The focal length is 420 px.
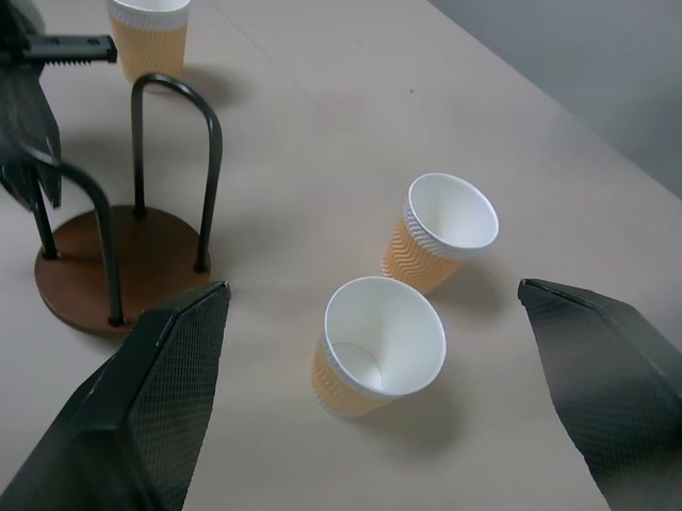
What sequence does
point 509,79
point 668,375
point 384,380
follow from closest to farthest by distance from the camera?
point 668,375
point 384,380
point 509,79

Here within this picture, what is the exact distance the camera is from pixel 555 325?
0.286 feet

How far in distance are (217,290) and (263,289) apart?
228 millimetres

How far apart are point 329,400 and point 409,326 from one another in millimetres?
72

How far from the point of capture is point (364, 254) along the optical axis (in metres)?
0.377

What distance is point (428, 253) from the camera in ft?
1.048

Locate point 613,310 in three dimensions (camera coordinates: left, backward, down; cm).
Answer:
(-5.0, -7.5, 1.0)

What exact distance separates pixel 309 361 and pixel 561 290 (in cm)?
23.5

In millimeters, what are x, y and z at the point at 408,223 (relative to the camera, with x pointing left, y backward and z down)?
(-56, -321, -24)

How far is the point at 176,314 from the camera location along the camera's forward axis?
75 mm

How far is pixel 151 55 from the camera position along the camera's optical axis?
1.243 feet

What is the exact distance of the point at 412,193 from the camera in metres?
0.328

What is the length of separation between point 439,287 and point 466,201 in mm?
82

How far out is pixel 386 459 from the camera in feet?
0.909

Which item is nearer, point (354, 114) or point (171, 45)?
point (171, 45)

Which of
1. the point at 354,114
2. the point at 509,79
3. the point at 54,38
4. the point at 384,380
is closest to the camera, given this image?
the point at 54,38

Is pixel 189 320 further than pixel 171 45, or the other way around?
pixel 171 45

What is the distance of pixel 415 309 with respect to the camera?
273mm

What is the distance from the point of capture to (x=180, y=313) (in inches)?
3.00

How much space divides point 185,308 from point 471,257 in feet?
0.907

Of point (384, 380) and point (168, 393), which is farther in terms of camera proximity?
point (384, 380)

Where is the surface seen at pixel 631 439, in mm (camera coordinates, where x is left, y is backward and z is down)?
(-47, -66, 29)

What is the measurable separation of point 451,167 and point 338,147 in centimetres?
13.7
